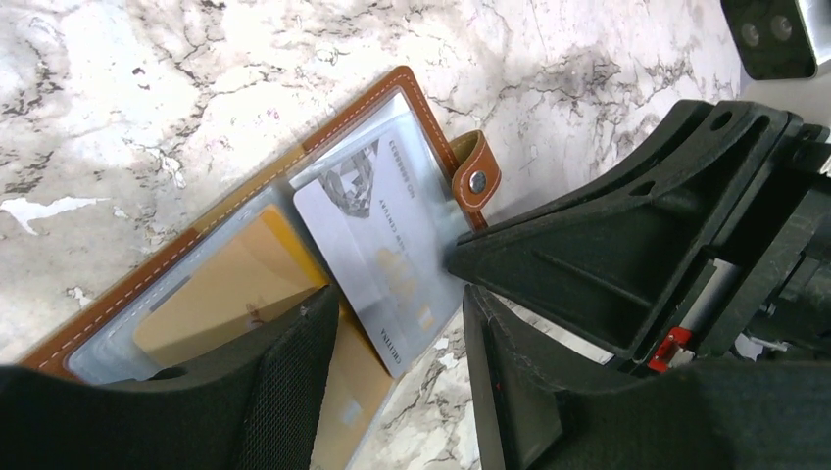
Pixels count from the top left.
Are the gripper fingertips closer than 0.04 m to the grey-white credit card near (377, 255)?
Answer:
yes
